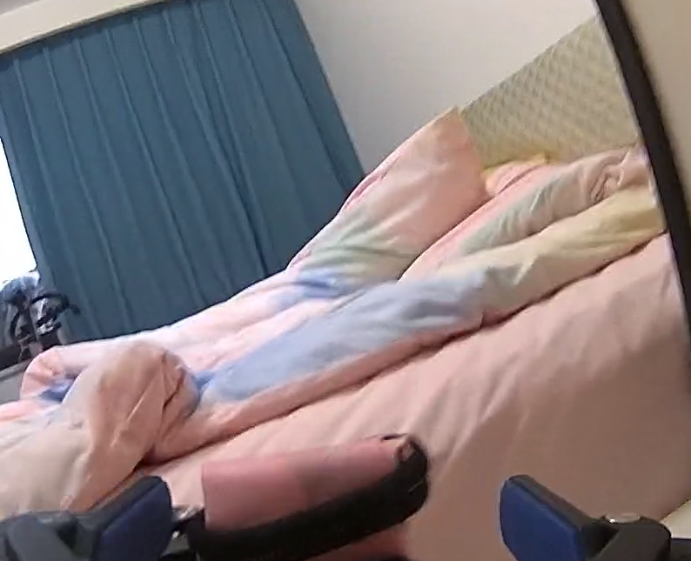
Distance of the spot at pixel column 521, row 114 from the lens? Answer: 184 cm
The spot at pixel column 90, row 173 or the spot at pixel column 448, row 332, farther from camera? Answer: the spot at pixel column 90, row 173
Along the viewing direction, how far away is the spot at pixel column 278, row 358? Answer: 55 cm
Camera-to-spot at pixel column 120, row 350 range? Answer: 50 cm
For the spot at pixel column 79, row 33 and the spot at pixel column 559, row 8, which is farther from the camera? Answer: the spot at pixel column 79, row 33
